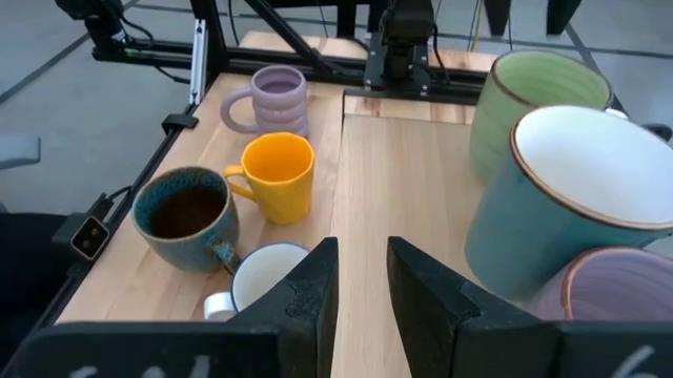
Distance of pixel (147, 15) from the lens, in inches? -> 105.3
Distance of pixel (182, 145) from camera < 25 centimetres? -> No
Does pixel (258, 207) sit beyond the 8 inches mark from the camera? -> Yes
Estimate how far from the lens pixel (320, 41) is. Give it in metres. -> 0.783
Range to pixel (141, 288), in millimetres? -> 406
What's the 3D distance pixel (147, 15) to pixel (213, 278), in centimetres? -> 301.7
